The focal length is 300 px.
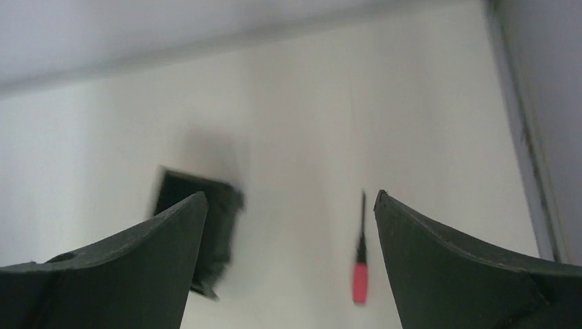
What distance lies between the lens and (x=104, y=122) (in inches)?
23.36

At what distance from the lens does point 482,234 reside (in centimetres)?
42.7

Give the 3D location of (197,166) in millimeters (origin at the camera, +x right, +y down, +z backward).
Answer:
(-174, 4, -534)

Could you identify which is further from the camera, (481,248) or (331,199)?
(331,199)

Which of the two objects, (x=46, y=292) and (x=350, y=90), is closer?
(x=46, y=292)

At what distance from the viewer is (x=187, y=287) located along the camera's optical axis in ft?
0.41

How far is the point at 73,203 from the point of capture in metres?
0.58

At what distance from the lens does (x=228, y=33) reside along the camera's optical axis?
21.10 inches

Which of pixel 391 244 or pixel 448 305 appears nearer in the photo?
pixel 448 305

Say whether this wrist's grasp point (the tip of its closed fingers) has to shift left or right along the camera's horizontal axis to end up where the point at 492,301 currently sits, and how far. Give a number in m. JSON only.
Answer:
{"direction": "right", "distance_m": 0.044}

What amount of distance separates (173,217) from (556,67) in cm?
50.0

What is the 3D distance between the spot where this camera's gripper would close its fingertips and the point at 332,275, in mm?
347

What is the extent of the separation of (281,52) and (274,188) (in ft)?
0.82

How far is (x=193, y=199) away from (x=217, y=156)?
1.340 ft

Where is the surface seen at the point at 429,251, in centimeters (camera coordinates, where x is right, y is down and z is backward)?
(4.2, 2.7, -9.0)

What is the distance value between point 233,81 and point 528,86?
1.570ft

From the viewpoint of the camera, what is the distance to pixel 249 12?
1.614ft

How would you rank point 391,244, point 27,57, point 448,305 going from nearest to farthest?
point 448,305, point 391,244, point 27,57

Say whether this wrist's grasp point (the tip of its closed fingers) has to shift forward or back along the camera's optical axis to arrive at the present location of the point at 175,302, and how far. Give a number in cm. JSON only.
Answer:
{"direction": "back", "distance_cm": 4.0}

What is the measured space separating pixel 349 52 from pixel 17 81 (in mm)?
707

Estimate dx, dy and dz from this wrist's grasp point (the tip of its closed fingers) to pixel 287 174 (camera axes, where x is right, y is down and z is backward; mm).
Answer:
(-8, -1, -347)

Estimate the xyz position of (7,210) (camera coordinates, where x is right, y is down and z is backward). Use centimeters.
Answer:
(-59.2, 9.4, -60.8)

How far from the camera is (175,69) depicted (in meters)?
0.58

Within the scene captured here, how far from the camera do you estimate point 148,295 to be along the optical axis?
3.49 inches

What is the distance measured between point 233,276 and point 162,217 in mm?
415

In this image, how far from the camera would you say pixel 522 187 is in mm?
432

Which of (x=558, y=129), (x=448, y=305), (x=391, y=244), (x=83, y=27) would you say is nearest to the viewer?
(x=448, y=305)
